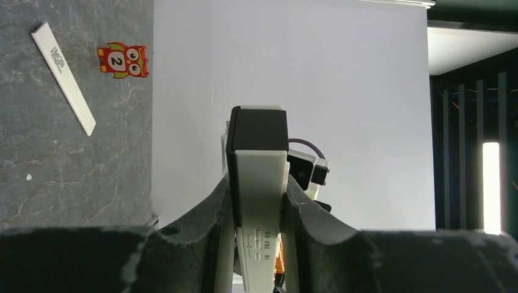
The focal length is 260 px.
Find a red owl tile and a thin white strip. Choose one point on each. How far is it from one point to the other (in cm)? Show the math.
Red owl tile: pixel (123, 59), depth ≈ 41.4 cm
Thin white strip: pixel (44, 38), depth ≈ 27.6 cm
Gap in the image plane ≈ 2.5 cm
Depth gap = 41.4 − 27.6 = 13.8 cm
Distance = √(gap in the image plane² + depth gap²) = √(2.5² + 13.8²) = 14.0 cm
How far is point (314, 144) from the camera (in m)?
0.86
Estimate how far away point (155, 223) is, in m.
0.75
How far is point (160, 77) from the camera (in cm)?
78.9
